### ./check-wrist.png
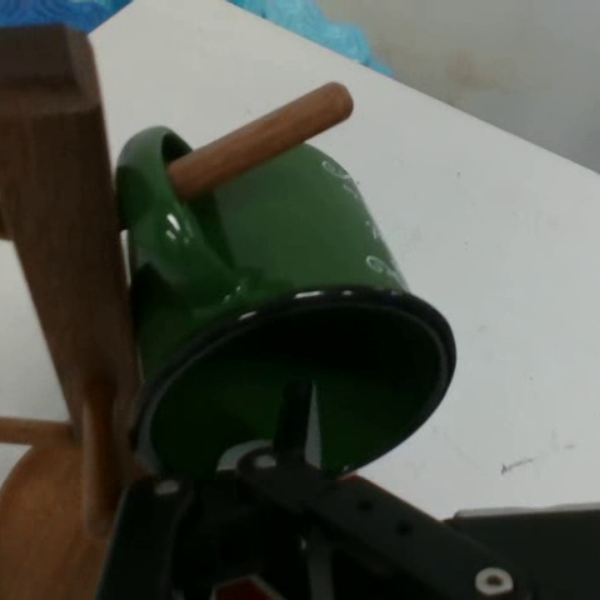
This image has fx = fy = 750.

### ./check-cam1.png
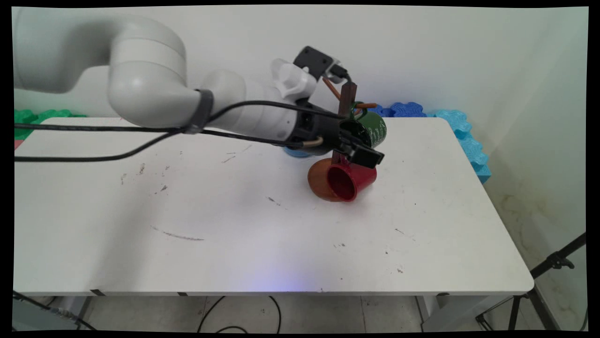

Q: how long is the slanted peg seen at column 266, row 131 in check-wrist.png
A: 4.5 centimetres
